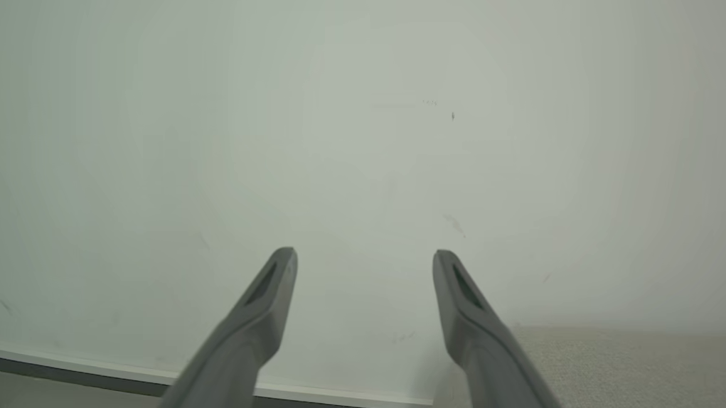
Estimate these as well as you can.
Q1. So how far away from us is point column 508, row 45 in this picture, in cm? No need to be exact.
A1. 49

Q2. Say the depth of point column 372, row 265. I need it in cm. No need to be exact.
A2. 60

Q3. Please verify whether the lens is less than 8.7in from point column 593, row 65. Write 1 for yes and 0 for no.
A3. 0

